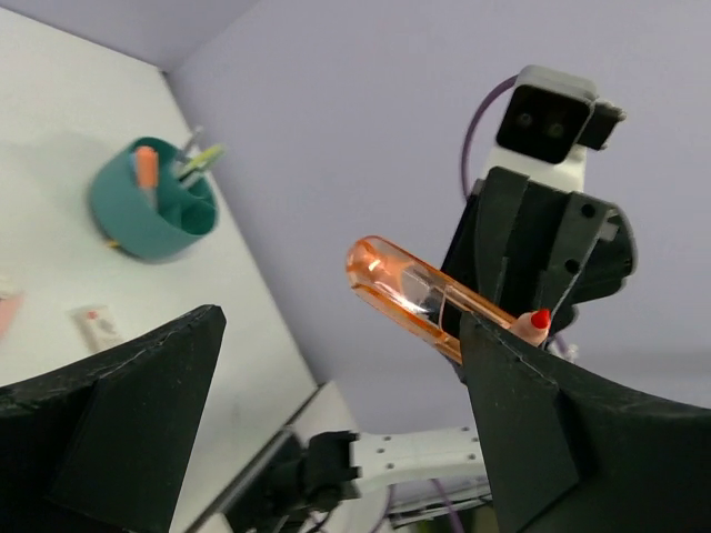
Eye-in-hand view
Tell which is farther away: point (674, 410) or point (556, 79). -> Point (556, 79).
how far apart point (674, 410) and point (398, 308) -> About 11 cm.
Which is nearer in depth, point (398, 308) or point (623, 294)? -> Point (398, 308).
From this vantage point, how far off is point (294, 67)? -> About 80 cm.
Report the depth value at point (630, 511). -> About 6 cm.
